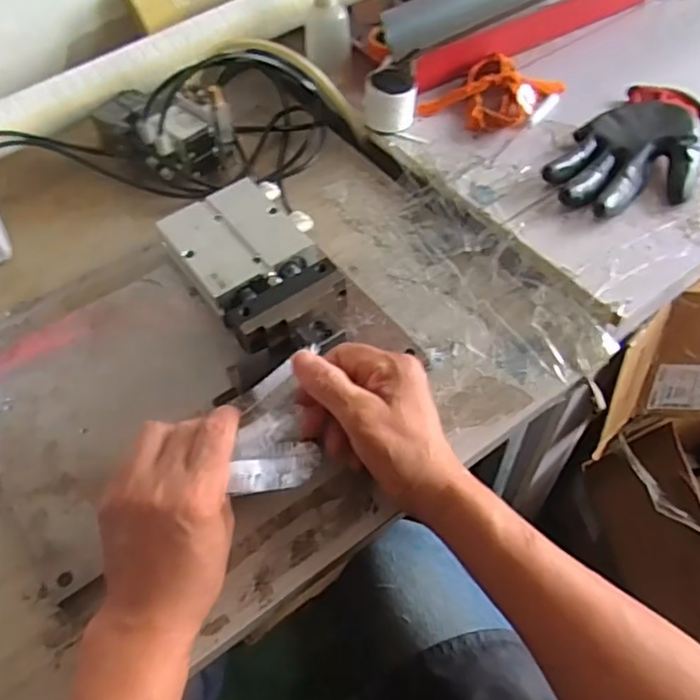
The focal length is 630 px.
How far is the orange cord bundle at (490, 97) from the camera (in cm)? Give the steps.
Opposite edges: (416, 112), (564, 86)
Actual size: about 15.8 cm
Size in pixels = sqrt((564 - 416)^2 + (112 - 86)^2) = 150 px
Depth = focal length * actual size / size in pixels = 630 * 15.8 / 150 = 66.4 cm
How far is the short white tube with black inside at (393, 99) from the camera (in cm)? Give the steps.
Opposite edges: (389, 65), (389, 134)
Actual size: about 7.2 cm
Size in pixels = 134 - 65 = 69 px
Depth = focal length * actual size / size in pixels = 630 * 7.2 / 69 = 65.7 cm
